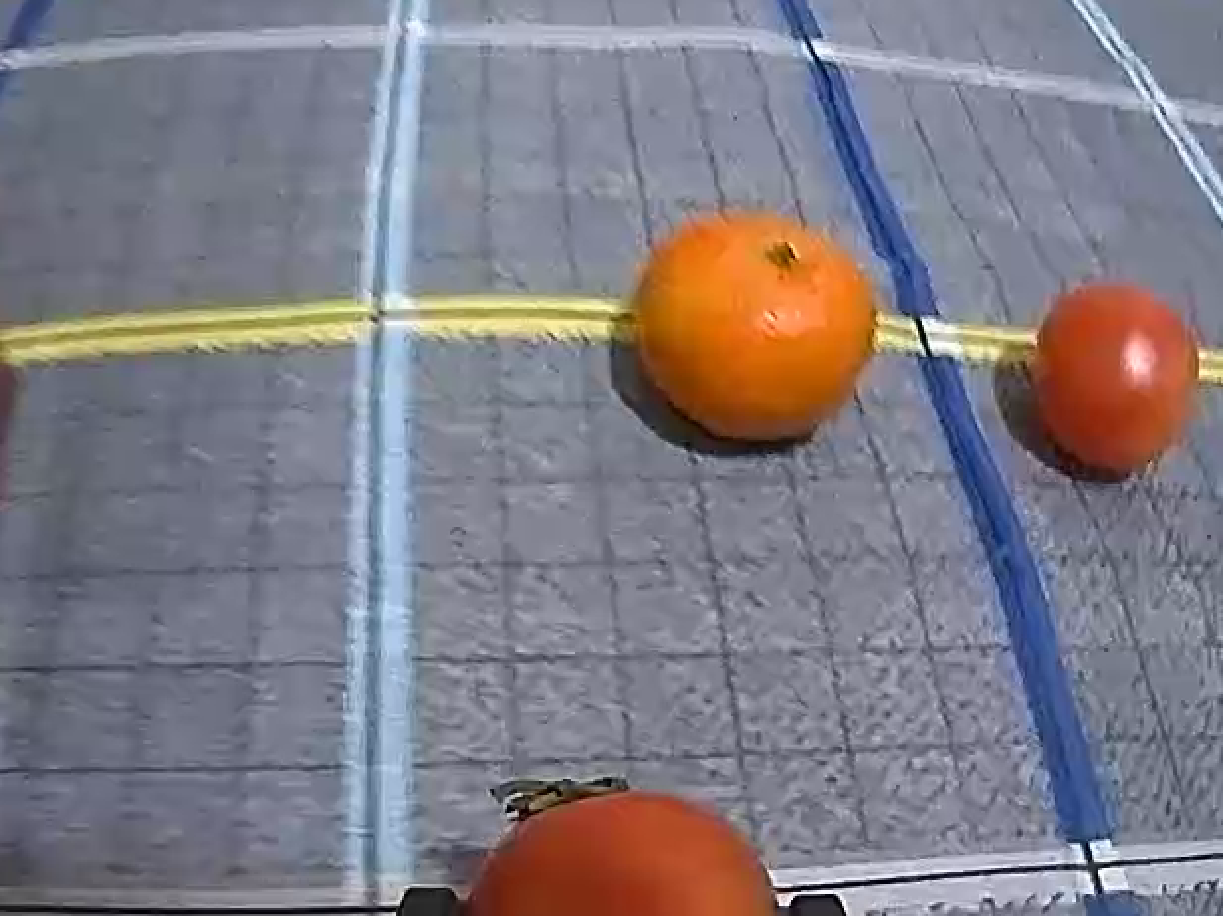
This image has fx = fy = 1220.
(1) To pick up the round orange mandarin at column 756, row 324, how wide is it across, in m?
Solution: Around 0.040 m
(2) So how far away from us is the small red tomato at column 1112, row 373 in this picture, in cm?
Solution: Around 19.3 cm
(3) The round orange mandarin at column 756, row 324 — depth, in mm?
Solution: Around 183 mm
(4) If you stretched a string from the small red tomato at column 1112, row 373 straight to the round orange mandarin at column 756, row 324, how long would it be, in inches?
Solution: Around 2.5 in
